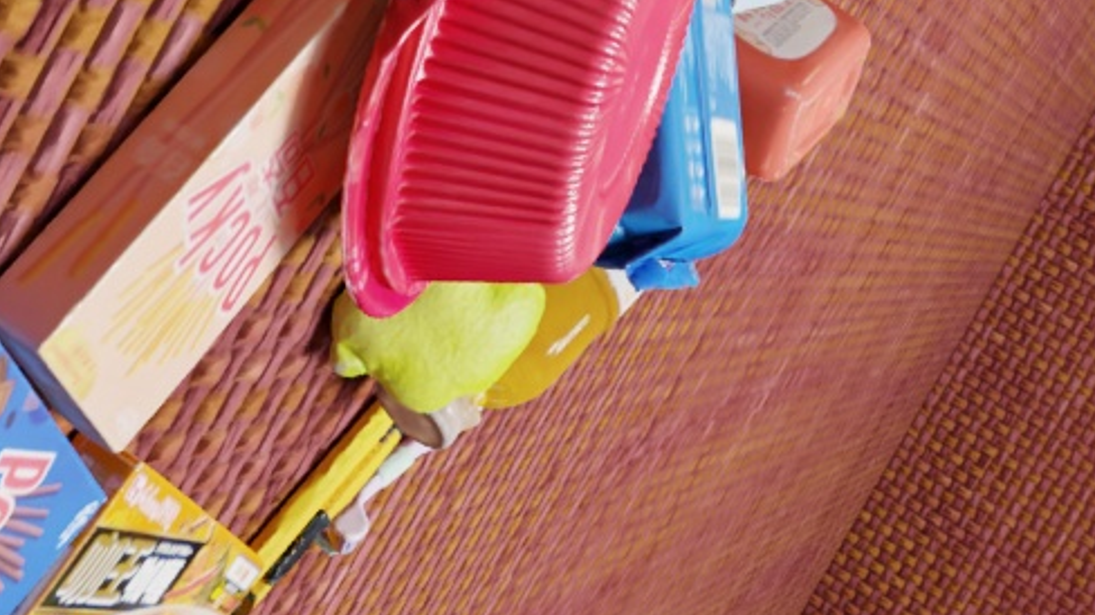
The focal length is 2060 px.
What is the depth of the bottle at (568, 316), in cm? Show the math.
Opposite edges: (385, 404), (744, 157)
Actual size ≈ 17.9 cm
Size in the image = sqrt((744 - 385)^2 + (404 - 157)^2) = 436 px
Depth = focal length * actual size / size in the image = 2060 * 17.9 / 436 = 84.6 cm
